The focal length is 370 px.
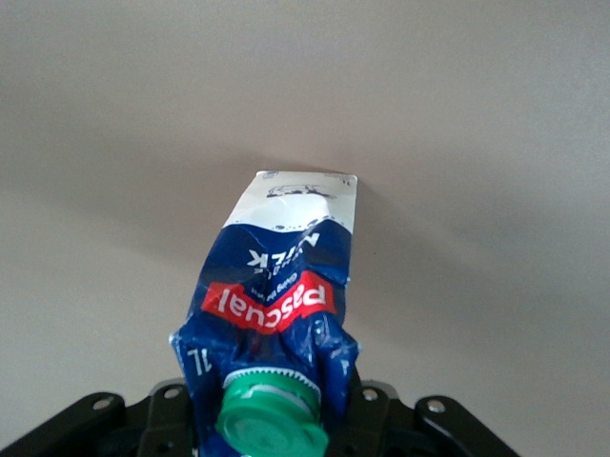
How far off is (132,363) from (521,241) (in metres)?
0.378

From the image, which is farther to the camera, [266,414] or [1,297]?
[1,297]

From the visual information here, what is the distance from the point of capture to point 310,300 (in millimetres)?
119

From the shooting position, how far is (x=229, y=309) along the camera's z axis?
0.124 metres

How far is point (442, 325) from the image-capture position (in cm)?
31.8

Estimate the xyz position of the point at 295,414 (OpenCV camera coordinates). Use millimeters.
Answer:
(-3, 50, 100)

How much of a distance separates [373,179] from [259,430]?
20.1 cm

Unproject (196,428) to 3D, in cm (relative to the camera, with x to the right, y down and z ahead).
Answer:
(-3.3, 6.0, 11.0)

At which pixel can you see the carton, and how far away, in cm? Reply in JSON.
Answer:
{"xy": [282, 286], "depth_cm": 13.6}

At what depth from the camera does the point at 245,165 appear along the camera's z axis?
276mm

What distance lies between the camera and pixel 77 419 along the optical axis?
0.102 meters

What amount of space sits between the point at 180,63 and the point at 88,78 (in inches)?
2.78

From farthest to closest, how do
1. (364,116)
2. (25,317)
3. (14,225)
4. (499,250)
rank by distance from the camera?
(25,317) → (14,225) → (499,250) → (364,116)

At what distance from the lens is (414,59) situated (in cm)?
23.5

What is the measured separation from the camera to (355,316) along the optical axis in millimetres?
323

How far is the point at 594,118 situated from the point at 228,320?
26.5 centimetres

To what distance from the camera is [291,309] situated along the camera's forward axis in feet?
0.400

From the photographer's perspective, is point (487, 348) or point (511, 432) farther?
point (511, 432)
